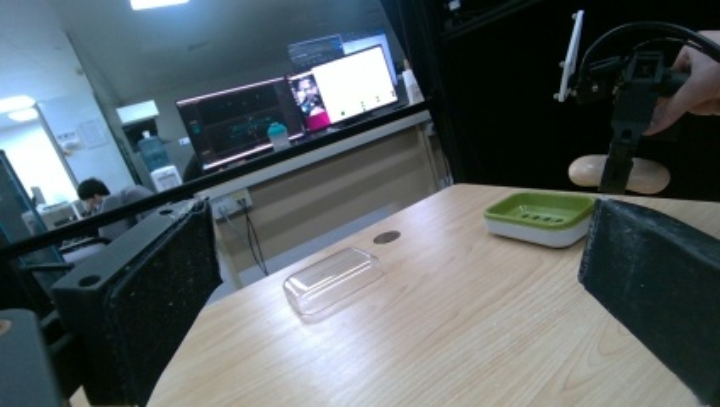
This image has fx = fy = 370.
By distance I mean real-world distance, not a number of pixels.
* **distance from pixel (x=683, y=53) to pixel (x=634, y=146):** 99 millimetres
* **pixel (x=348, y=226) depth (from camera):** 1780 millimetres
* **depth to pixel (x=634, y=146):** 344 millimetres
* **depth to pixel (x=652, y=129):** 349 millimetres
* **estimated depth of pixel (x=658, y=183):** 374 millimetres
